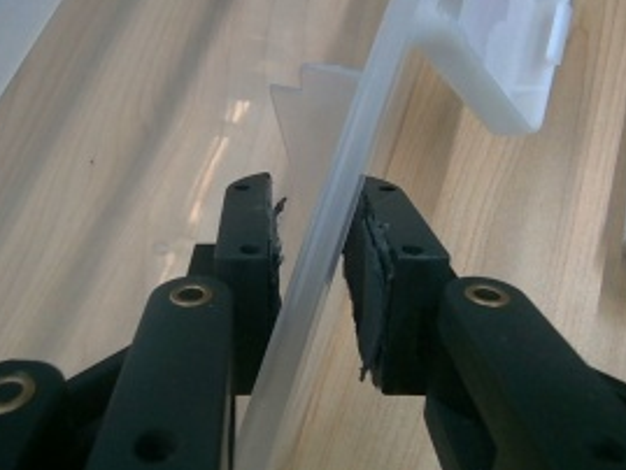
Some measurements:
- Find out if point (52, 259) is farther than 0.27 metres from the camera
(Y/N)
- N.
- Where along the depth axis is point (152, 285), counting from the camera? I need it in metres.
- Roughly 0.183 metres.
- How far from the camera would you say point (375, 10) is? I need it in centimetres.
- Somewhere near 22.1 centimetres.
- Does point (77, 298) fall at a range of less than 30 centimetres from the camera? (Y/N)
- Y.
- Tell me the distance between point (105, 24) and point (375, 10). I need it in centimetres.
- I get 12.5 centimetres.
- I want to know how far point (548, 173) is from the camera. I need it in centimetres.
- The depth is 18.8 centimetres.
